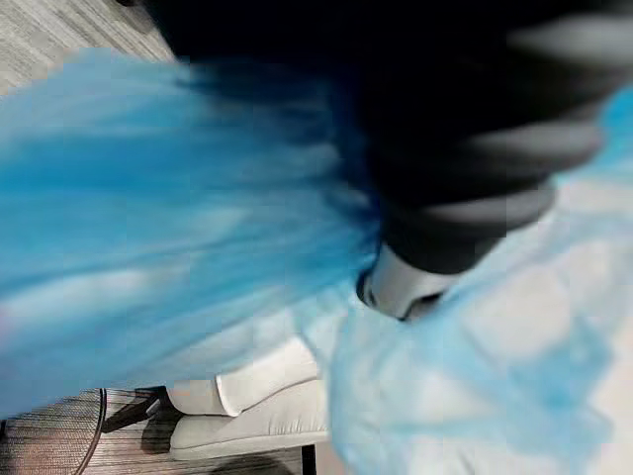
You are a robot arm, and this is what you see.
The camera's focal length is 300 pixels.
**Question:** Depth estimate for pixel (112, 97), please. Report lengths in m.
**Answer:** 0.073 m

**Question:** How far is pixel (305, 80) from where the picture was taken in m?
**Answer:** 0.065 m

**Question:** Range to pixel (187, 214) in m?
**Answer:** 0.081 m

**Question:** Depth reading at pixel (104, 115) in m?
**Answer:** 0.073 m

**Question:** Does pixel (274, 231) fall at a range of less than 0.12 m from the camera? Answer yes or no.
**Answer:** Yes

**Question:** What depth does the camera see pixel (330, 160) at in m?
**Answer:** 0.077 m

